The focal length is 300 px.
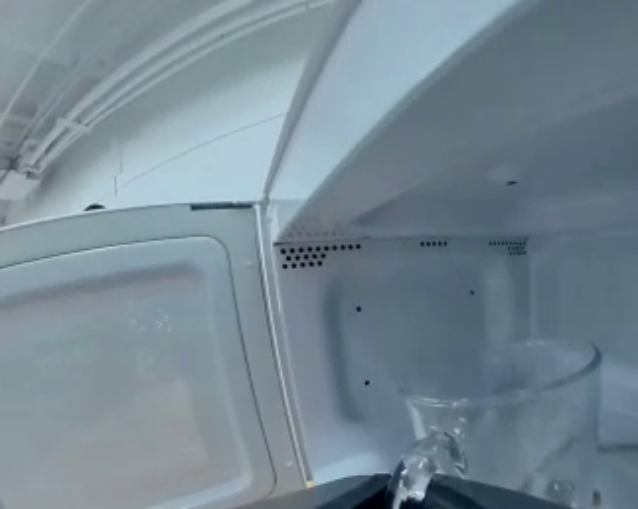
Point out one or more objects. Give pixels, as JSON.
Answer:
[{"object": "cup", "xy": [538, 417]}]

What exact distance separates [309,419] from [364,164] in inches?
7.64

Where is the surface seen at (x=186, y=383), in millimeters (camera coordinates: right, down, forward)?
(-91, 80, 186)

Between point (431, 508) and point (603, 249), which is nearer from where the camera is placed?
point (431, 508)

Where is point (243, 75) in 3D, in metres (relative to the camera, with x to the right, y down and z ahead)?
(-0.643, -1.429, 2.387)

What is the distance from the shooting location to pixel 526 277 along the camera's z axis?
276 millimetres

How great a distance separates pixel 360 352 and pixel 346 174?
0.599 ft

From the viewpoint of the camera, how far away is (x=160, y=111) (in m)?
2.599

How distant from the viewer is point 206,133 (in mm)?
2426

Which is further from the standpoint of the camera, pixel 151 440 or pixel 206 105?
pixel 206 105

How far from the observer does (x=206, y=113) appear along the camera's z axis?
2.453 metres

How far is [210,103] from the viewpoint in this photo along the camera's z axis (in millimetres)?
2453

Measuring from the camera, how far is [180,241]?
19.3cm

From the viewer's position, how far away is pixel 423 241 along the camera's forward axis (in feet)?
0.793

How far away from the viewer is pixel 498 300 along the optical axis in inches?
10.83

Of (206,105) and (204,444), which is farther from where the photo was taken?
(206,105)

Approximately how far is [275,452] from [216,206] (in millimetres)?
180

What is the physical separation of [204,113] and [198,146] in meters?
0.289
